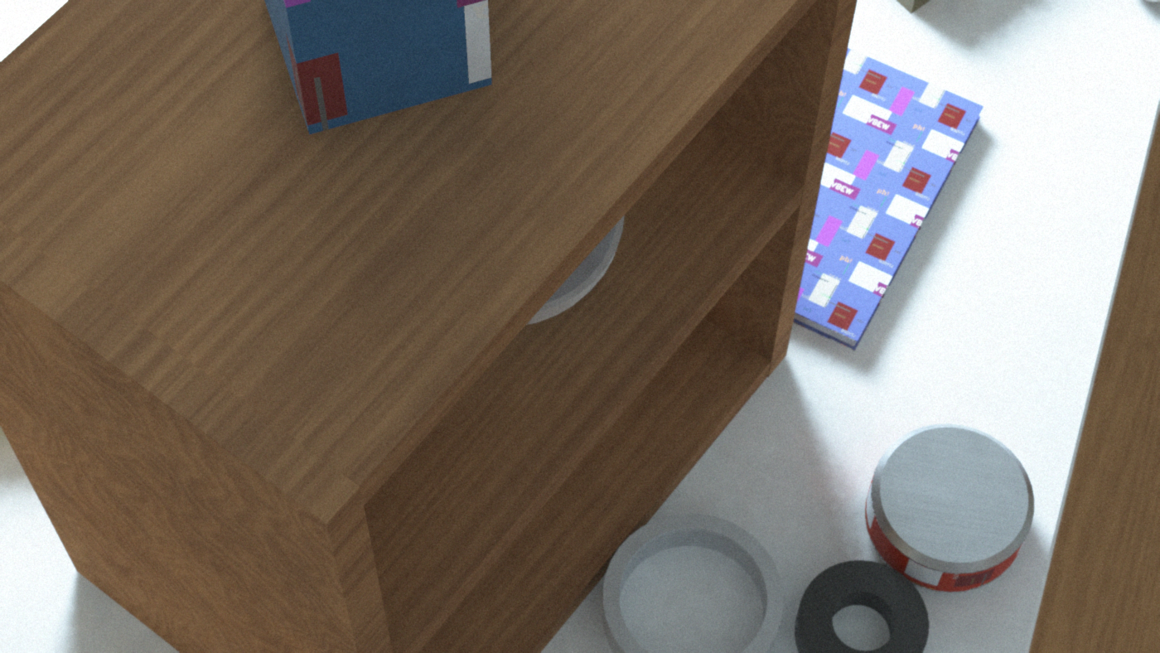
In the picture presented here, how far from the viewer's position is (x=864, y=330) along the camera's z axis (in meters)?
1.198

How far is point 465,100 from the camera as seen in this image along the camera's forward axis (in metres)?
0.815

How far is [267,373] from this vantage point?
2.490 feet

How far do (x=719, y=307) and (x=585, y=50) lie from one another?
35.6 cm

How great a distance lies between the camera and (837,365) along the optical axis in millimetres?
1189

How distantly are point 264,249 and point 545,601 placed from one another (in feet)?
1.228

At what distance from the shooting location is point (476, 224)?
789 millimetres

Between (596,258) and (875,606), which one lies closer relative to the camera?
(596,258)

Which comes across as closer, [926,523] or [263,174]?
[263,174]

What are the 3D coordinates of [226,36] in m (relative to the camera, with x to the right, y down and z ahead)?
(-0.136, -0.112, 0.828)

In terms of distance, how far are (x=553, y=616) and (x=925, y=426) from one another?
22.2 centimetres

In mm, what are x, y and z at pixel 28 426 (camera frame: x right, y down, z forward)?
(-240, 43, 934)

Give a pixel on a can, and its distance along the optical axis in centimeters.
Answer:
[949, 507], 111.0 centimeters

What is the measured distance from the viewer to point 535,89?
0.818 meters

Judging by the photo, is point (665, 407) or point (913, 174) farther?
point (913, 174)

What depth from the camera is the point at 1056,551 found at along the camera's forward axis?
6.414 ft

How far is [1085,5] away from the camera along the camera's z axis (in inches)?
51.51
